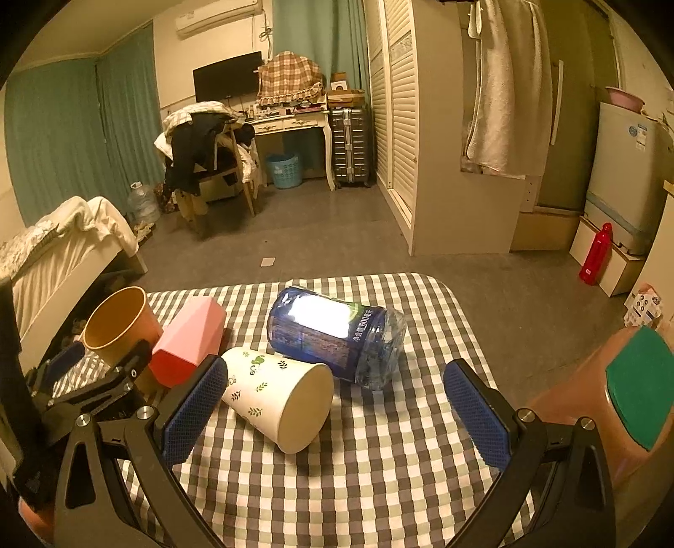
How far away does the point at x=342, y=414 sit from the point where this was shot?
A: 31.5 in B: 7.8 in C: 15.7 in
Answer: B
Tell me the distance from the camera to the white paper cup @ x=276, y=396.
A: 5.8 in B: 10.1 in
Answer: A
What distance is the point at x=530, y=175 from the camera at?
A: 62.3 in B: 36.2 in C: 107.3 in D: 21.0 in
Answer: B
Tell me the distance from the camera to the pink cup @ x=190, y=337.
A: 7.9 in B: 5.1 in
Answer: A
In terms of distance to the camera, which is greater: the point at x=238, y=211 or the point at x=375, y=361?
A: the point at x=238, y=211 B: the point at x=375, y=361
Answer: A
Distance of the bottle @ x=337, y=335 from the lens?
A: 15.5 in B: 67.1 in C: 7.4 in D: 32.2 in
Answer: C
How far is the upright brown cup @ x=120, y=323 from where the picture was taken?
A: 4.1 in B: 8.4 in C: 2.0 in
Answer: B
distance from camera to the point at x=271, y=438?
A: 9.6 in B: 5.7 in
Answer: B
